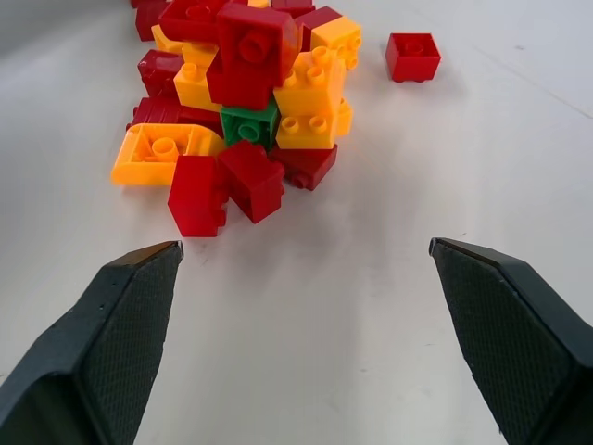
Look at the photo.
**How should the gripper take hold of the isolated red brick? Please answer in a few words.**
Grip gently by opposite flat sides.

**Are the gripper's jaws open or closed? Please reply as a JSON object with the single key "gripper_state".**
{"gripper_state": "open"}

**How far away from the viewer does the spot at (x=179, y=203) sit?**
approx. 0.161m

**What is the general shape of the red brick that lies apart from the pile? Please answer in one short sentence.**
The separate red brick is roughly cube-shaped.

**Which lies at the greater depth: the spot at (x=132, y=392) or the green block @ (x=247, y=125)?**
the green block @ (x=247, y=125)

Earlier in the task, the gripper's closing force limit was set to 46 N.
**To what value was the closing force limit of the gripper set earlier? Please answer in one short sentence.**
The closing force limit was set to 46 N.

